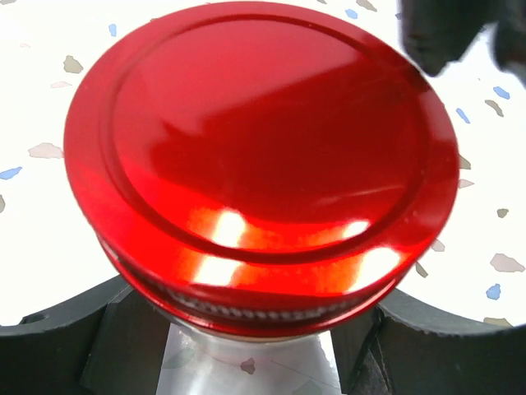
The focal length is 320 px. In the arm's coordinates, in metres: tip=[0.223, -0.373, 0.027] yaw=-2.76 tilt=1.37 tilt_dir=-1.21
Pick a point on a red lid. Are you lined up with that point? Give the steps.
Red lid: at (261, 158)
Where the gripper would land if lowered vertically: (250, 253)
Error right in the image ≈ -0.003 m
Error up in the image ≈ -0.023 m (as if seen from straight overhead; perspective puts the point's pixel above the landing spot)
Image right, in the arm's axes = (cos(yaw), sin(yaw)) = (cos(-2.76), sin(-2.76)) = (-0.928, -0.372)
Image up, in the arm's axes = (-sin(yaw), cos(yaw)) = (0.372, -0.928)
Move = error right × image right + error up × image up = -0.003 × (-0.928, -0.372) + (-0.023) × (0.372, -0.928) = (-0.006, 0.022) m
New position = tip + move = (0.223, -0.373) + (-0.006, 0.022) = (0.217, -0.351) m
Distance to move = √((-0.006)² + 0.022²) = 0.023 m
Lined up (within 0.02 m)? 0.023 ≥ 0.02, so no
